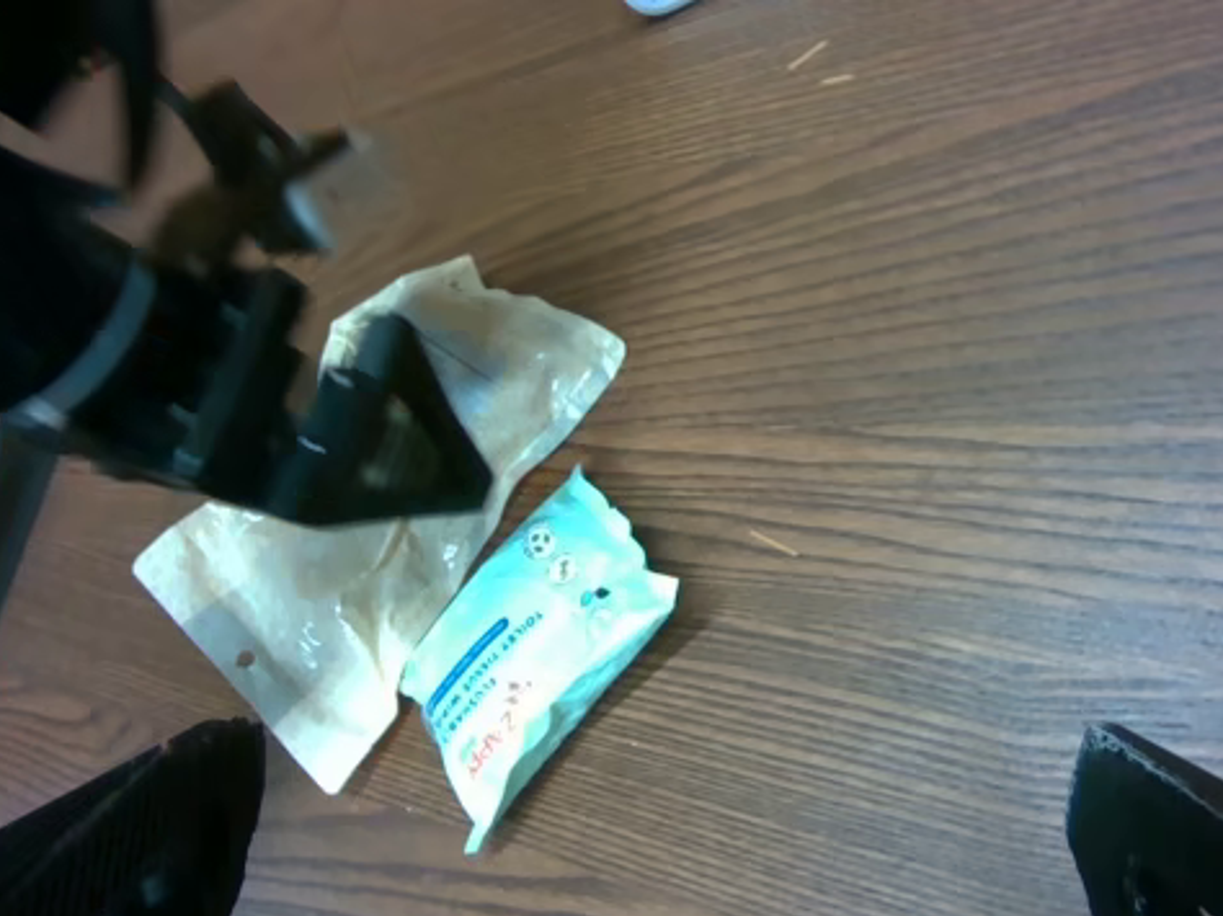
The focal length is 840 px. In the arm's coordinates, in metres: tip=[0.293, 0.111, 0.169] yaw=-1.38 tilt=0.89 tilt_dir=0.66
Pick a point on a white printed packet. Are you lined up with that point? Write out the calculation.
White printed packet: pixel (561, 607)
Where the gripper would land, going straight down: (963, 759)
Gap right in the image ≈ -0.129 m
Gap up in the image ≈ 0.050 m
Image right, in the arm's axes = (cos(yaw), sin(yaw)) = (cos(-1.38), sin(-1.38)) = (0.190, -0.982)
Image up, in the arm's axes = (-sin(yaw), cos(yaw)) = (0.982, 0.190)
Move = gap right × image right + gap up × image up = -0.129 × (0.190, -0.982) + 0.050 × (0.982, 0.190) = (0.025, 0.136) m
Target = tip + move = (0.293, 0.111) + (0.025, 0.136) = (0.318, 0.247) m
Distance to move = √(0.025² + 0.136²) = 0.138 m
Lined up (within 0.02 m)? 0.138 ≥ 0.02, so no
